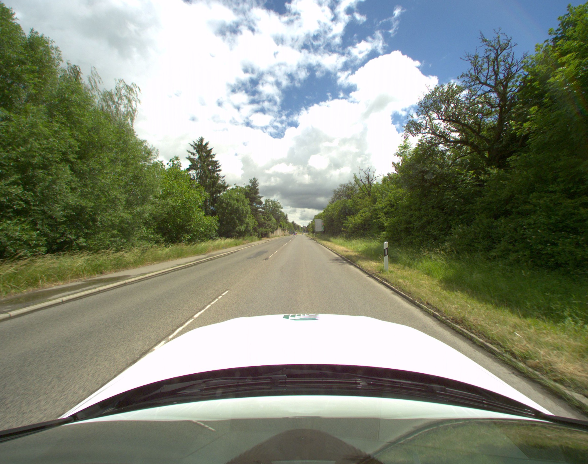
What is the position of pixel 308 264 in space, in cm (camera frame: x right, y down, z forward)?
(48, 154, 1002)

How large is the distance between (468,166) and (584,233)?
6461 mm

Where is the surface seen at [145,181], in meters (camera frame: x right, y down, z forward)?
(-8.27, -2.63, 11.93)

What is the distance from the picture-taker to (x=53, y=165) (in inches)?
316

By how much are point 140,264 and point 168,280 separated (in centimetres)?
510

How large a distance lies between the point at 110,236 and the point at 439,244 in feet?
49.9

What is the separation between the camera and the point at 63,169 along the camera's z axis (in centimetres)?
743

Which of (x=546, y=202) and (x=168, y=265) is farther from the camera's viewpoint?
(x=168, y=265)

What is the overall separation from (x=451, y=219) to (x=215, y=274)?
1088cm

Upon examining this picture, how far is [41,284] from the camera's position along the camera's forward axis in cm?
713

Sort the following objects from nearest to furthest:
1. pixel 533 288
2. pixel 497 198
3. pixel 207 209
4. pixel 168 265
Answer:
pixel 533 288 < pixel 497 198 < pixel 168 265 < pixel 207 209

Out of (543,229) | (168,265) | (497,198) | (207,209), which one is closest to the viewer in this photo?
(543,229)

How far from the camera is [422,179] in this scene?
11.7m

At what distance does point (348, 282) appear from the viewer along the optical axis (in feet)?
21.8

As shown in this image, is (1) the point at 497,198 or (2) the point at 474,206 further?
(2) the point at 474,206

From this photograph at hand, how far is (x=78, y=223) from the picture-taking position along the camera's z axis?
9.91m

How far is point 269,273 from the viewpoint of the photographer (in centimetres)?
816

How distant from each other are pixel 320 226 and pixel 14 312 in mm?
57562

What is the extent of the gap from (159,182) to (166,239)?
7.07m

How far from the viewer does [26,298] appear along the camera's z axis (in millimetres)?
6695

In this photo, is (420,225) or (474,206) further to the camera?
(420,225)

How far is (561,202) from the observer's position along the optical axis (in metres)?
5.61

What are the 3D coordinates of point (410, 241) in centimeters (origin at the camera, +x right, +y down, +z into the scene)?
(631, 58, 1241)
